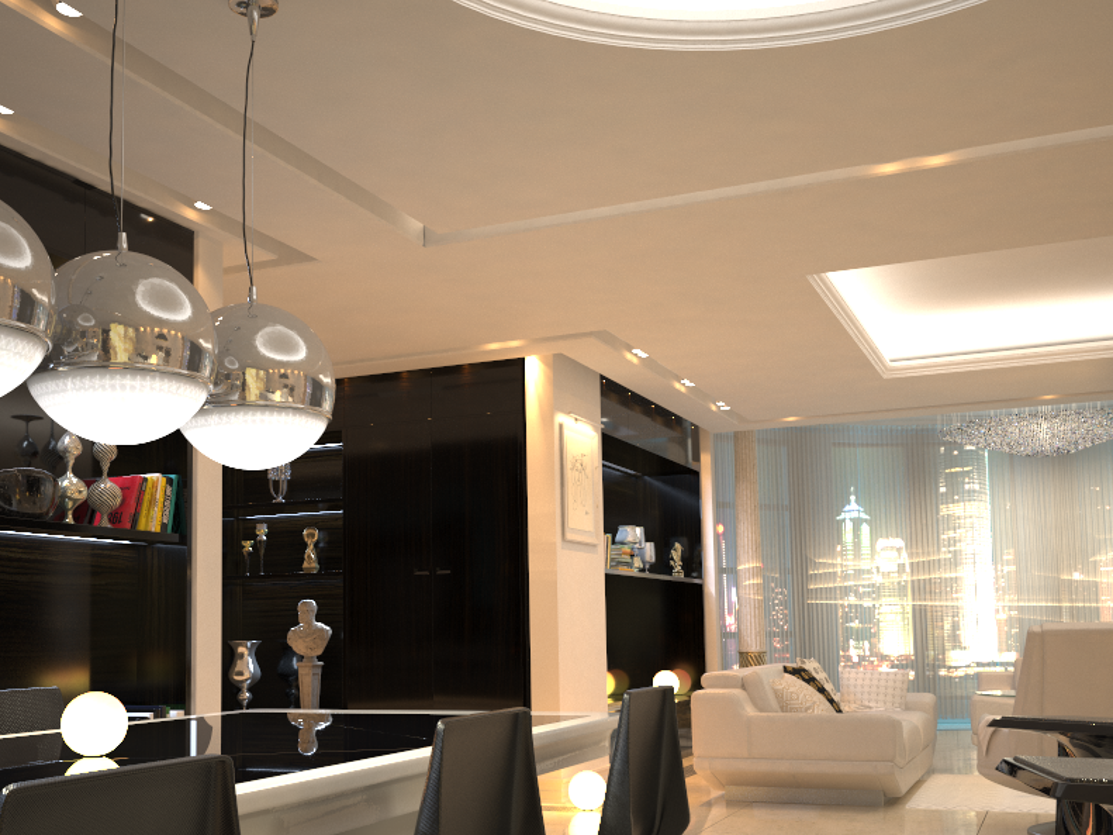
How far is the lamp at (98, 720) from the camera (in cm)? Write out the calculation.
Endpoints: (60, 723), (127, 723)
True span ~ 13.4 cm
Apparent span = 127 - 60 = 67 px
Focal length ~ 1250 px
Depth = focal length * true span / apparent span = 1250 * 13.4 / 67 = 250.0 cm
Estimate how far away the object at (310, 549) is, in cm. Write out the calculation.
Endpoints: (310, 526), (310, 574)
True span ~ 32.0 cm
Apparent span = 574 - 526 = 48 px
Depth = focal length * true span / apparent span = 1250 * 32.0 / 48 = 833.3 cm
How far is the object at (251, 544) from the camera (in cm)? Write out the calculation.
Endpoints: (264, 523), (260, 574)
True span ~ 34.7 cm
Apparent span = sqrt((264 - 260)**2 + (574 - 523)**2) = 51 px
Depth = focal length * true span / apparent span = 1250 * 34.7 / 51 = 850.5 cm
